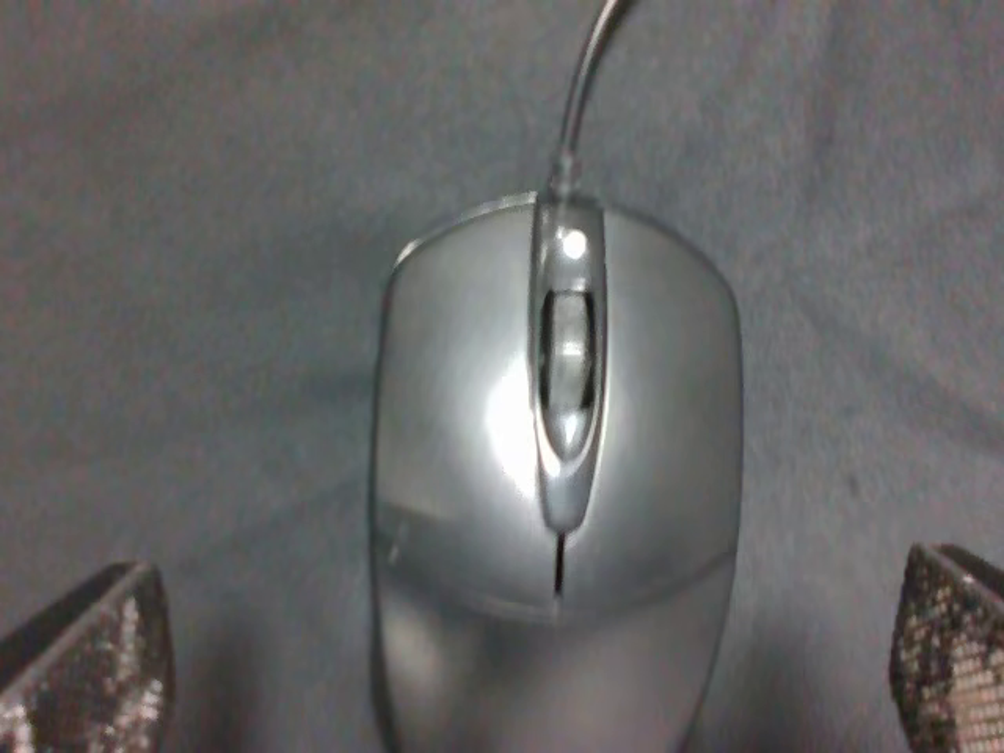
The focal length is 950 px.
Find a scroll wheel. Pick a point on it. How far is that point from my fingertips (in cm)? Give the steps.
Where the fingertips would meet: at (524, 617), depth: about 12.0 cm
Scroll wheel: at (567, 380), depth: about 14.0 cm
Ahead = object depth - fingertip depth = 14.0 - 12.0 = 2.0 cm
Right of the fingertips: about 0.7 cm
Down from the fingertips: about -3.0 cm
Straight-line distance = sqrt(ahead^2 + right^2 + down^2) = sqrt(2.0^2 + 0.7^2 + (-3.0)^2) = 3.7 cm
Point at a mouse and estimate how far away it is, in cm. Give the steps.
Pixel: (556, 455)
Edges: (377, 376), (741, 376)
Size in pixels = 741 - 377 = 364 px
Physical size: about 5.7 cm
Depth = focal length * physical size / size in pixels = 950 * 5.7 / 364 = 14.9 cm
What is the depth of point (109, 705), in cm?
9.7
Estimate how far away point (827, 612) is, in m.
0.18
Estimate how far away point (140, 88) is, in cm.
16.1
